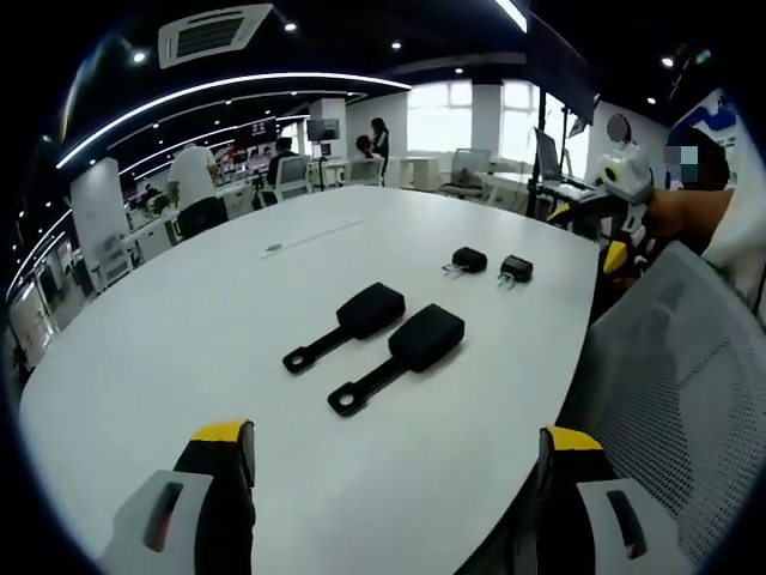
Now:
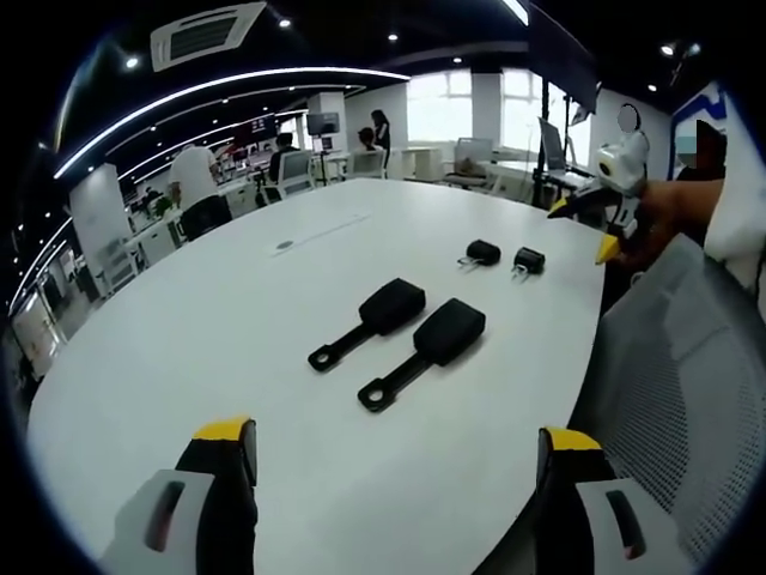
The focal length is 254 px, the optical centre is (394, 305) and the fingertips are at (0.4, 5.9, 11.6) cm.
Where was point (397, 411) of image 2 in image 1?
[369, 416]
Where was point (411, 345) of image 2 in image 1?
[386, 350]
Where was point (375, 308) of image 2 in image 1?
[353, 312]
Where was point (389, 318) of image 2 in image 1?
[369, 321]
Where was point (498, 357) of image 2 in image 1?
[478, 364]
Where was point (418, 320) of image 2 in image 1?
[396, 325]
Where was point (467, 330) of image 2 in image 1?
[445, 336]
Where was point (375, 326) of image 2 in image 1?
[352, 330]
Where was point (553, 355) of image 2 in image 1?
[537, 363]
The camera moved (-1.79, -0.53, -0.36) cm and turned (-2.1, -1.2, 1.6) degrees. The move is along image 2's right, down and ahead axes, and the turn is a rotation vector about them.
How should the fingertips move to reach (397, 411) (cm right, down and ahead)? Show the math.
Same point in image 1: (369, 416)
Lens distortion: too large to triangulate
Depth ≈ 20.8 cm
Right of the camera ≈ 0.3 cm
Down from the camera ≈ 9.2 cm
From the fingertips = (right, down, depth) - fingertips = (0.3, 9.2, 20.8) - (0.4, 5.9, 11.6) = (-0.1, 3.3, 9.2) cm
Between the fingers? no
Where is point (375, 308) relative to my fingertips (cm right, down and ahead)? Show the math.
Same point in image 1: (353, 312)
Lens distortion: small
Corrected for the turn = (353, 312) rotated by (2.1, 1.2, -1.6) degrees = (359, 304)
Parallax in x = 359 - 375 = -16 px
Pixels from centre = 359 - 394 = -35 px
Depth = (focal length × move right - pixels from centre × move ahead) / parallax = (254 × (-1.79) - (-35) × (-0.36)) / (-16) = (-454.66 - 12.6) / (-16) = -467.26 / (-16) = 29.2 cm
Right of the camera = (x - centre x) × depth / focal length = (375 - 394) × 29.2 / 254 = -2.2 cm
Down from the camera = (y - centre y) × depth / focal length = (308 - 305) × 29.2 / 254 = 0.3 cm
From the fingertips = (right, down, depth) - fingertips = (-2.2, 0.3, 29.2) - (0.4, 5.9, 11.6) = (-2.6, -5.6, 17.6) cm
Between the fingers? no
